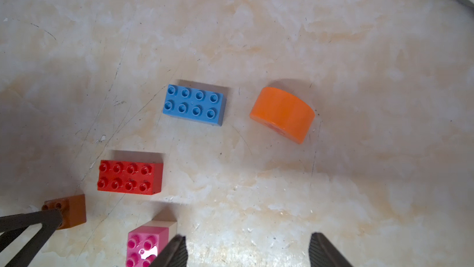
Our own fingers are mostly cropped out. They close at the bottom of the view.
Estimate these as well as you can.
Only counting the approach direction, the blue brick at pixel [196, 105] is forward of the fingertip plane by 14.5 cm.
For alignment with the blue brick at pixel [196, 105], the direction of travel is left.
